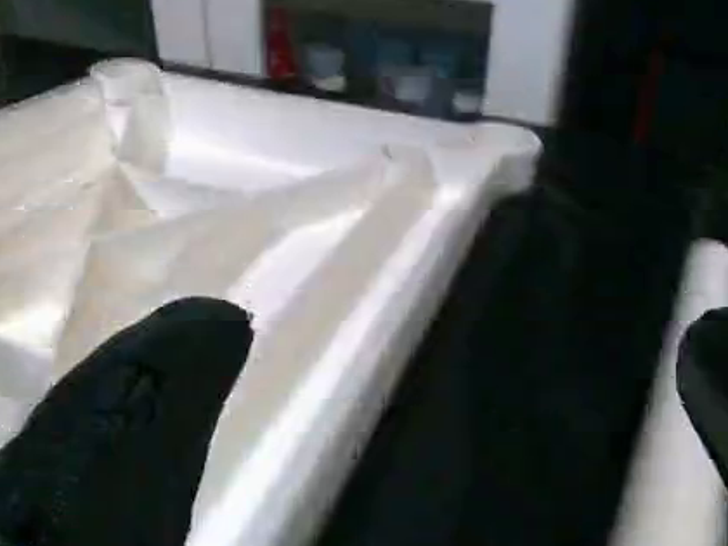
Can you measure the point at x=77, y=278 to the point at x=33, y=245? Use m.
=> It comes to 0.047 m.
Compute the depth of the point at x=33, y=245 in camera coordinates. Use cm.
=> About 38.2 cm.
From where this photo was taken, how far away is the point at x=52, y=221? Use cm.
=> I'd estimate 40.4 cm.
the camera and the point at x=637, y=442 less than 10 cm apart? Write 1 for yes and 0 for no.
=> 0
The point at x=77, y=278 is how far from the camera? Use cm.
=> The depth is 35.6 cm.
